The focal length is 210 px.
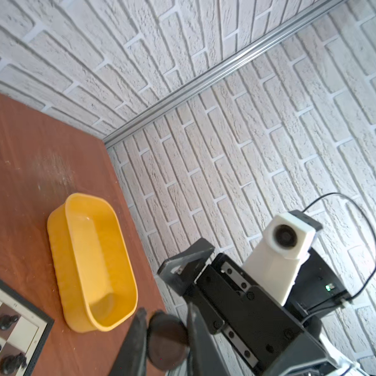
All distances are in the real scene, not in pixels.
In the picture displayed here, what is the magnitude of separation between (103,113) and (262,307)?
26.25 inches

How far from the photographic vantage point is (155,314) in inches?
3.30

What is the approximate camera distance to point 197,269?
237mm

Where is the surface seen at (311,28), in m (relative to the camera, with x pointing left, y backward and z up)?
(-0.367, -0.694, 0.448)

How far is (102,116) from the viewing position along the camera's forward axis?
67.6cm

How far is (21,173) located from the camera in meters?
0.381

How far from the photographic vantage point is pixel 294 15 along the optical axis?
68.5 centimetres

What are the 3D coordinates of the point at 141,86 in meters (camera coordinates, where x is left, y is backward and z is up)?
(0.147, -0.643, 0.288)

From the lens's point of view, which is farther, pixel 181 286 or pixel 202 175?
pixel 202 175

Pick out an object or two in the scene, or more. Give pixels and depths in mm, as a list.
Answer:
- yellow tub (58,254): 355 mm

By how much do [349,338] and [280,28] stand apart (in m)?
0.877

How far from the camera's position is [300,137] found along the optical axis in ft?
2.242

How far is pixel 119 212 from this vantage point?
667mm

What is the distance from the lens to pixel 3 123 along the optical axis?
15.37 inches

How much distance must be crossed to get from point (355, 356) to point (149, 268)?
640 mm

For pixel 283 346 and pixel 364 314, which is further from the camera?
pixel 364 314

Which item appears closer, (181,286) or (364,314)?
(181,286)

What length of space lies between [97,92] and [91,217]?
0.324 metres
